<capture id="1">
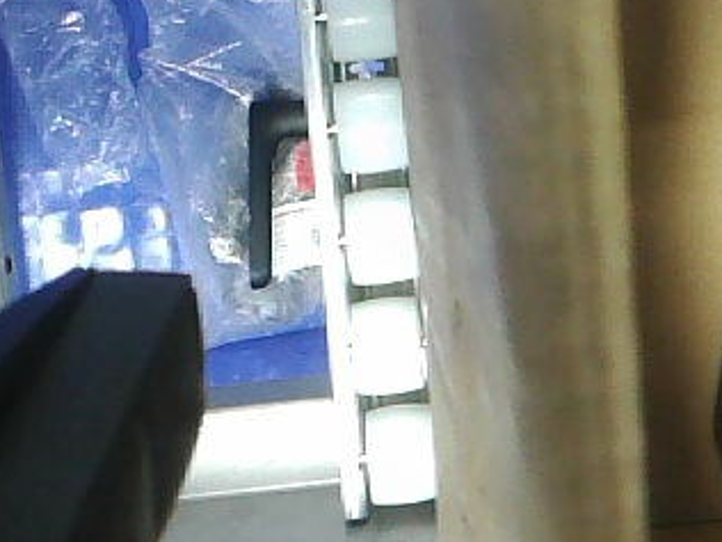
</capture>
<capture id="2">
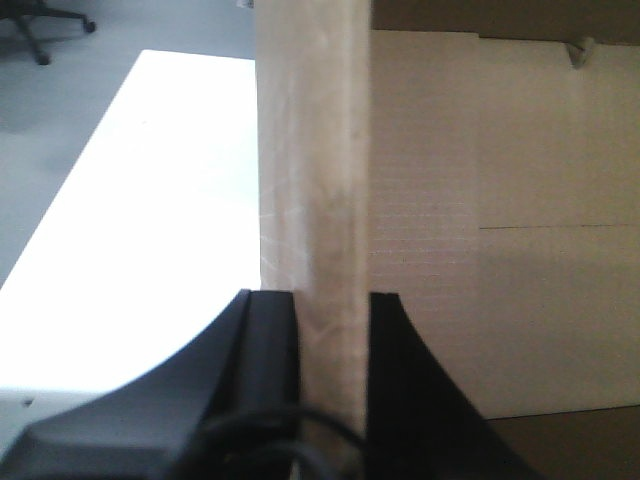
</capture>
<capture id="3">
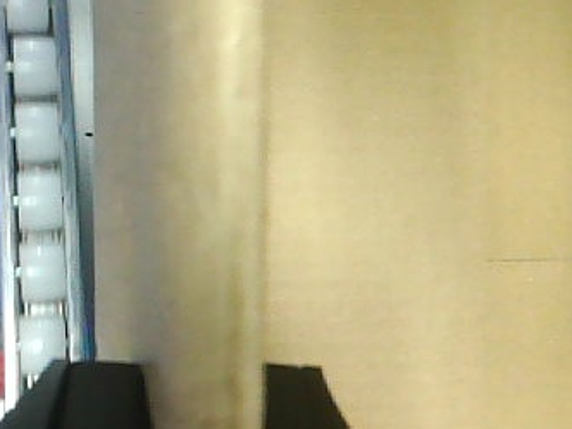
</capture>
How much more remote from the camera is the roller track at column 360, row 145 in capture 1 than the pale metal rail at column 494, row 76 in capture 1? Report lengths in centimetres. About 26.0 centimetres
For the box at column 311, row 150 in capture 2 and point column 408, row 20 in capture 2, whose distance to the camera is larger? Point column 408, row 20 in capture 2
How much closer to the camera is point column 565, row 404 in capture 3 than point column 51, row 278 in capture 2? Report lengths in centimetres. 18.9 centimetres
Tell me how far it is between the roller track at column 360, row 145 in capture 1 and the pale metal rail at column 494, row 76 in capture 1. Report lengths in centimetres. About 26.1 centimetres
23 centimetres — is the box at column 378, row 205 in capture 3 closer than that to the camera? No
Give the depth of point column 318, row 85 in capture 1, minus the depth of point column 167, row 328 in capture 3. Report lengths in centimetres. 23.7 centimetres
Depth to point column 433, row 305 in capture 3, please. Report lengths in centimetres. About 32.8 centimetres
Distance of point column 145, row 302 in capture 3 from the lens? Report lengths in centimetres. About 10.5 centimetres
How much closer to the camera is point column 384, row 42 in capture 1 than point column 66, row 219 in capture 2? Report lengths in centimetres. 26.3 centimetres
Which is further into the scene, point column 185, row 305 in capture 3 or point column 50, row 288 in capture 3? Point column 50, row 288 in capture 3
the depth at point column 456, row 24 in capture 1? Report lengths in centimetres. About 8.1 centimetres
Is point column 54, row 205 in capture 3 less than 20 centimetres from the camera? No
